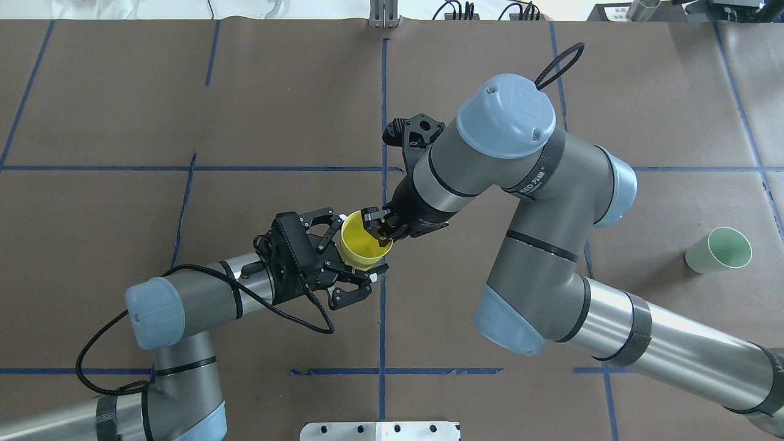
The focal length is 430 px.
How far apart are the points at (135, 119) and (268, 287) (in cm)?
65.5
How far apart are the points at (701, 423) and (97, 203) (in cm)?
118.7
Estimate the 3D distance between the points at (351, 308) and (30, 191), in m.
0.694
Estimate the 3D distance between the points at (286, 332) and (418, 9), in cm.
93.0
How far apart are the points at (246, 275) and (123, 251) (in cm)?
47.1
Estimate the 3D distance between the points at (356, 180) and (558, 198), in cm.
53.7
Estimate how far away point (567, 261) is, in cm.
41.5
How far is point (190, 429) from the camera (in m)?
0.533
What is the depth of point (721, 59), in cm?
100.8
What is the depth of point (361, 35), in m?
1.021
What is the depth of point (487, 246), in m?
0.839
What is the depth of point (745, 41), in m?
1.028
